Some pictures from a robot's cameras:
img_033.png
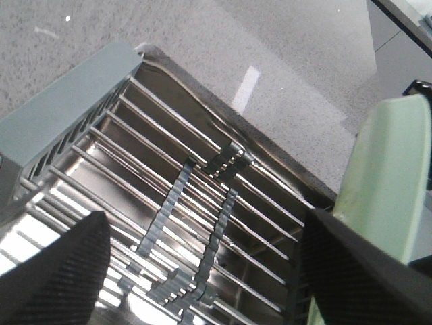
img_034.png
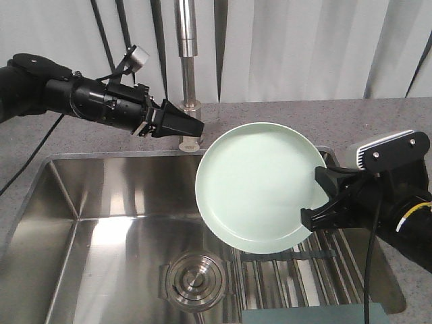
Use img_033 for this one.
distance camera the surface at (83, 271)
9.2 centimetres
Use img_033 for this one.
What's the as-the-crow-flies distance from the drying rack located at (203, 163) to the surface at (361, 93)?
49.3 centimetres
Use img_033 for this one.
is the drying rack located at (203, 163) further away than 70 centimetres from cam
No
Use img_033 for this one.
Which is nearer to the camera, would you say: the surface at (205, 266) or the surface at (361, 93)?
The surface at (205, 266)
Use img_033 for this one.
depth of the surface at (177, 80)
43.5 centimetres
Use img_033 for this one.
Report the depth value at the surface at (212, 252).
38.7 centimetres
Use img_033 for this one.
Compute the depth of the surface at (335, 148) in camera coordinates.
53.8 centimetres
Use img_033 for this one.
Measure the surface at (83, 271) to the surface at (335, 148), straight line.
50.6 centimetres
